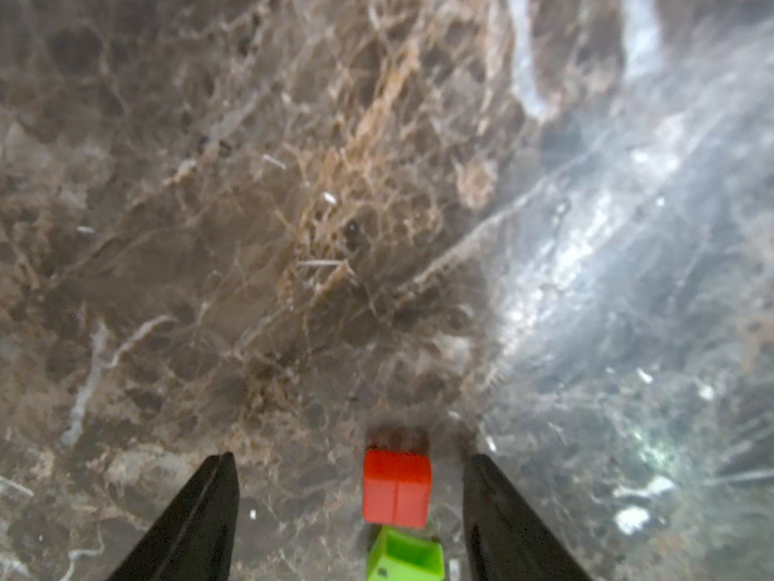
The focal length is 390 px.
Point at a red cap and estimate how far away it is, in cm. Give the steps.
Position in the image: (396, 487)
Opposite edges: (363, 486), (430, 491)
Size in pixels = √((430 − 363)² + (491 − 486)²) = 67 px
Physical size ≈ 1.6 cm
Depth = focal length × physical size / size in pixels = 390 × 1.6 / 67 = 9.3 cm
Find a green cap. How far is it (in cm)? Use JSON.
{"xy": [405, 564], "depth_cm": 10.7}
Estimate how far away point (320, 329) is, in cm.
8.9
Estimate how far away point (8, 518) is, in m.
0.134
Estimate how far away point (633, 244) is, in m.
0.074
